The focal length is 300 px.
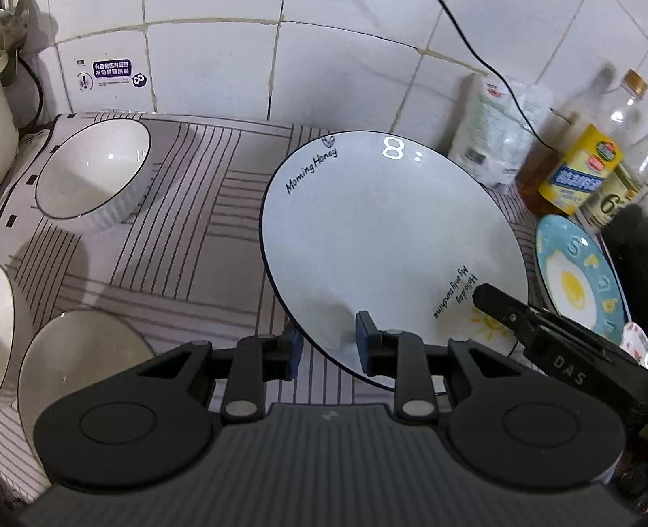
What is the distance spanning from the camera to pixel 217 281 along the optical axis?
22.0cm

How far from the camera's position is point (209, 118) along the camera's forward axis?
0.314 meters

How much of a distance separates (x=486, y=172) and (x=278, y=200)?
27.2 centimetres

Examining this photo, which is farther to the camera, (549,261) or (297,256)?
(549,261)

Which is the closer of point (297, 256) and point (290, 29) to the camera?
point (297, 256)

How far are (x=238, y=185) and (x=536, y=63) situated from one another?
0.372 metres

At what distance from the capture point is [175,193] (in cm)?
25.2

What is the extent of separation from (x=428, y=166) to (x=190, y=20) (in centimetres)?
27.9

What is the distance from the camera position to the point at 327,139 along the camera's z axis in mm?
218

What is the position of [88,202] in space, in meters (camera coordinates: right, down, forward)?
(-0.229, -0.048, 0.222)

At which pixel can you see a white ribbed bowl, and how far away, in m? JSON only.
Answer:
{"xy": [97, 174], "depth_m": 0.224}

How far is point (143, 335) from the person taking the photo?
0.183 metres

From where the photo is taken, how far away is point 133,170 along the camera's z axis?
0.237 metres

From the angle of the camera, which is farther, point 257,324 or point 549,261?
point 549,261

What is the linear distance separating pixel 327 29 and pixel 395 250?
0.228 m

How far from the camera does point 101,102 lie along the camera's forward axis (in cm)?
27.6

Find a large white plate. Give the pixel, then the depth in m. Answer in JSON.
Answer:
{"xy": [385, 243], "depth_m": 0.209}

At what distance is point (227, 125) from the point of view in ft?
1.032

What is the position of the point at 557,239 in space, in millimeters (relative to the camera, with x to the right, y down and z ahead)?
(323, -18, 334)
